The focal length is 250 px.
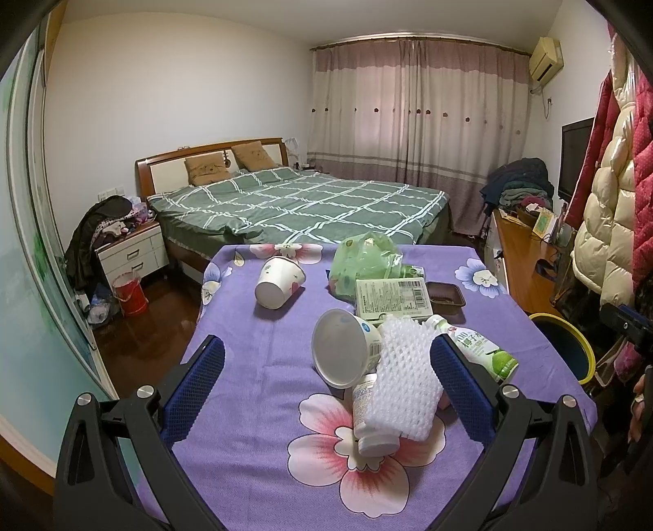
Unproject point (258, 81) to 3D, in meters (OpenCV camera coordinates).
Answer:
(-0.788, -2.287, 2.358)

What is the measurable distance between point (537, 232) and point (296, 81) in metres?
3.42

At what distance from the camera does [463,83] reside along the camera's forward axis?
6.529 feet

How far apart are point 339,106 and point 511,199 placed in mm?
2527

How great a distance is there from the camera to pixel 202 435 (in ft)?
0.69

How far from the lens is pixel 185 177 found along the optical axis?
2011 millimetres

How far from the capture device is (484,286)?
464 millimetres

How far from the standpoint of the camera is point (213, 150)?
220.4 centimetres

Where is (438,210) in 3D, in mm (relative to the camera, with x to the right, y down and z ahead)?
(841, -430, 1674)

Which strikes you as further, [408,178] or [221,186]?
[408,178]

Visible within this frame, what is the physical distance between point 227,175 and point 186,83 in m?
1.13

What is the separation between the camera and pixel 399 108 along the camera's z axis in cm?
258.4

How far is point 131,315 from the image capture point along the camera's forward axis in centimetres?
139.4

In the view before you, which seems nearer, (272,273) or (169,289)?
(272,273)

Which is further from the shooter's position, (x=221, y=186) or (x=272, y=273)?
(x=221, y=186)

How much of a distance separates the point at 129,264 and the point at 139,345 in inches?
26.24

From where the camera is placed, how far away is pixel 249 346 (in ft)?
1.11

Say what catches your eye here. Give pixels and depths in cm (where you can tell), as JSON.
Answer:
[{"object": "foam net", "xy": [404, 380]}, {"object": "tipped cup", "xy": [341, 347], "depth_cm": 28.3}]
